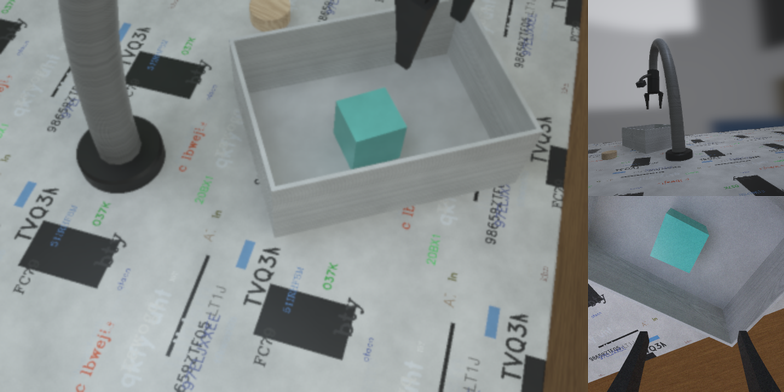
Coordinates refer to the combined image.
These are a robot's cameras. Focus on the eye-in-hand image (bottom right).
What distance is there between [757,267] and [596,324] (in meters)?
0.318

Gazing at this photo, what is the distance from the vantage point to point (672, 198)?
24.1 cm

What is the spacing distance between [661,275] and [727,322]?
0.135 m

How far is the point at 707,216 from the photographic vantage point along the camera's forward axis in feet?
0.822

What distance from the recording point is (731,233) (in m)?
0.261

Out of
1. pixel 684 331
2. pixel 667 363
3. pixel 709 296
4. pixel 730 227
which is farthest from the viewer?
pixel 667 363

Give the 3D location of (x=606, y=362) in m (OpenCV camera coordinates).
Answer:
(-0.183, 0.157, 0.421)

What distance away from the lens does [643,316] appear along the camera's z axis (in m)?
0.349

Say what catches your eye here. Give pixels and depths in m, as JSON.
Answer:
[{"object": "cube", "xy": [679, 240], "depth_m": 0.215}, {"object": "bin", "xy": [725, 269], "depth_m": 0.291}]

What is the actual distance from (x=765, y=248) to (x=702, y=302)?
0.433ft

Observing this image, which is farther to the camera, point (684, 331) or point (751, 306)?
point (684, 331)

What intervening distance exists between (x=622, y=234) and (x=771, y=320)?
1.272m

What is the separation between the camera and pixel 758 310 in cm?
24.0

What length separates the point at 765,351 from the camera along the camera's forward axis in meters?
1.452

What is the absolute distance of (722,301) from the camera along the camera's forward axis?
12.72 inches

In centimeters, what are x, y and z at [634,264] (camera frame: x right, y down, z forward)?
(-8.2, -4.8, 29.1)

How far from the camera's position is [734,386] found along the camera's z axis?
5.611 ft
